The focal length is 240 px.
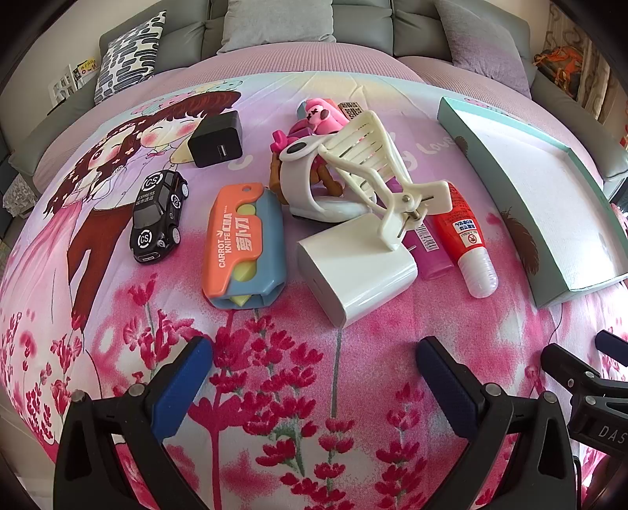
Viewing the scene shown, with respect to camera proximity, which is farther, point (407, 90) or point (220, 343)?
point (407, 90)

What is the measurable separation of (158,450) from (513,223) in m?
0.218

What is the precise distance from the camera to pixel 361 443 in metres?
0.080

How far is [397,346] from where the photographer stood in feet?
0.335

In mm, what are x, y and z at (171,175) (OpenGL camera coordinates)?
(-98, 66, -138)

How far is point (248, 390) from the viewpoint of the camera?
0.304 feet

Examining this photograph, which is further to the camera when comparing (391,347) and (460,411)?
(391,347)

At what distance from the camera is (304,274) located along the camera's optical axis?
0.381ft

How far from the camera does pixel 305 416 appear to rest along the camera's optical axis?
3.43 inches

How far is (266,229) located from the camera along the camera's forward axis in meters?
0.117

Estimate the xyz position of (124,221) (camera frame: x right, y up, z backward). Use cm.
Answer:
(-15.1, 3.9, -14.6)

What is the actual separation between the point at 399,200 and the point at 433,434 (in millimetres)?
101

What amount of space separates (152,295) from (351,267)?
0.362 ft

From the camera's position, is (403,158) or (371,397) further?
(403,158)

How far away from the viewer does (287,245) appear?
0.434 feet

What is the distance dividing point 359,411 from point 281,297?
0.065 m

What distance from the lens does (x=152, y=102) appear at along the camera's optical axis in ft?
0.954
